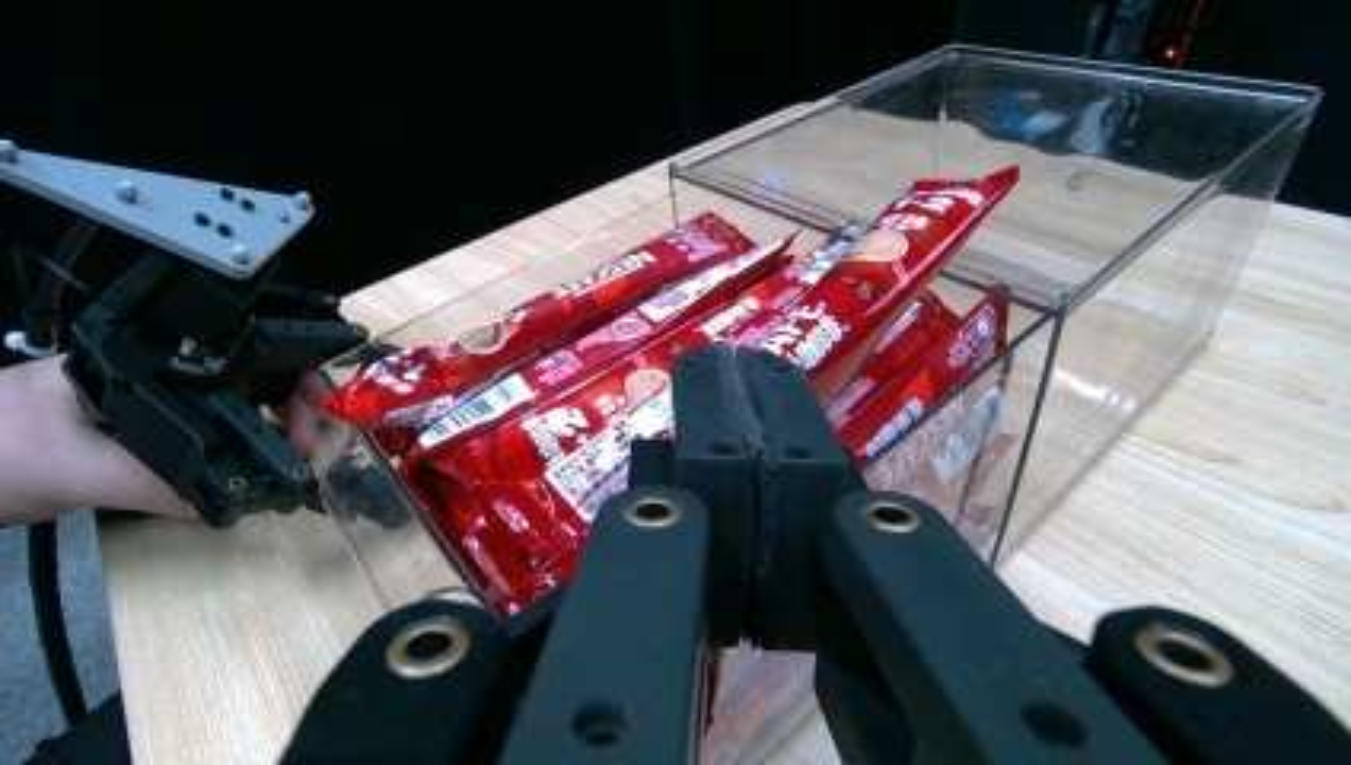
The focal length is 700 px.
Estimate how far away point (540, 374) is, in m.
0.20
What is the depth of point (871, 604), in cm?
6.3
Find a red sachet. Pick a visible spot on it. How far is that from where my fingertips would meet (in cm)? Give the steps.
Where the fingertips would meet: pixel (729, 422), depth ≈ 11.2 cm
Red sachet: pixel (434, 371), depth ≈ 19.5 cm
Ahead = object depth − fingertip depth = 19.5 − 11.2 = 8.3 cm
Right of the fingertips ≈ -7.6 cm
Down from the fingertips ≈ -0.9 cm
Straight-line distance = √(ahead² + right² + down²) = √(8.3² + (-7.6)² + (-0.9)²) = 11.3 cm
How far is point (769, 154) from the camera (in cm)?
29.0
